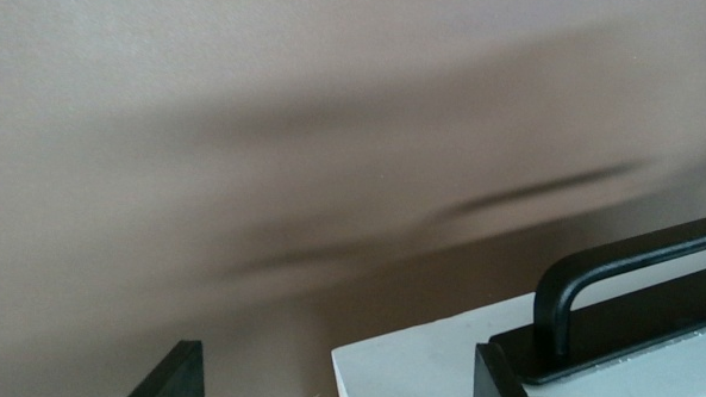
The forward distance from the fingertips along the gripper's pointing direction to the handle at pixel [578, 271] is 0.8cm.
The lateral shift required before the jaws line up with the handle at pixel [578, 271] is 8.7cm right.
